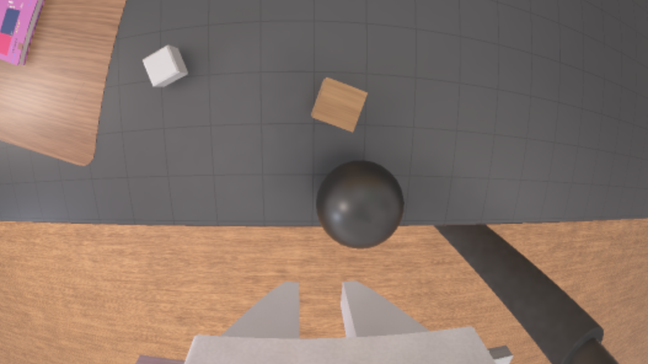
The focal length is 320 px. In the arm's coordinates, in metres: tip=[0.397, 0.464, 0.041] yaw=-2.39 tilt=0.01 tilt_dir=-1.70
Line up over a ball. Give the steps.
Ball: pixel (359, 204)
Spot straight below the gripper: (309, 206)
Gap right in the picture ~ 0.025 m
Gap up in the picture ~ 0.021 m
Picture right, in the arm's axes = (cos(yaw), sin(yaw)) = (cos(-2.39), sin(-2.39)) = (-0.731, -0.683)
Picture up, in the arm's axes = (-sin(yaw), cos(yaw)) = (0.683, -0.731)
Move = gap right * picture right + gap up * picture up = 0.025 * (-0.731, -0.683) + 0.021 * (0.683, -0.731) = (-0.004, -0.032) m
Target = tip + move = (0.397, 0.464) + (-0.004, -0.032) = (0.393, 0.432) m
Distance to move = sqrt((-0.004)**2 + (-0.032)**2) = 0.032 m
Lined up already (within 0.02 m)? 0.032 >= 0.02, so no
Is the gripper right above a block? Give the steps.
Block: pixel (165, 67)
Spot straight below the gripper: (309, 206)
Gap right in the picture ~ -0.093 m
Gap up in the picture ~ 0.102 m
Picture right, in the arm's axes = (cos(yaw), sin(yaw)) = (cos(-2.39), sin(-2.39)) = (-0.731, -0.683)
Picture up, in the arm's axes = (-sin(yaw), cos(yaw)) = (0.683, -0.731)
Move = gap right * picture right + gap up * picture up = -0.093 * (-0.731, -0.683) + 0.102 * (0.683, -0.731) = (0.138, -0.011) m
Target = tip + move = (0.397, 0.464) + (0.138, -0.011) = (0.535, 0.453) m
Distance to move = sqrt(0.138**2 + (-0.011)**2) = 0.138 m
Lined up (within 0.02 m)? 0.138 >= 0.02, so no
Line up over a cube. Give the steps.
Cube: pixel (338, 103)
Spot straight below the gripper: (309, 206)
Gap right in the picture ~ 0.016 m
Gap up in the picture ~ 0.074 m
Picture right, in the arm's axes = (cos(yaw), sin(yaw)) = (cos(-2.39), sin(-2.39)) = (-0.731, -0.683)
Picture up, in the arm's axes = (-sin(yaw), cos(yaw)) = (0.683, -0.731)
Move = gap right * picture right + gap up * picture up = 0.016 * (-0.731, -0.683) + 0.074 * (0.683, -0.731) = (0.039, -0.065) m
Target = tip + move = (0.397, 0.464) + (0.039, -0.065) = (0.436, 0.399) m
Distance to move = sqrt(0.039**2 + (-0.065)**2) = 0.076 m
Lined up already (within 0.02 m)? 0.076 >= 0.02, so no
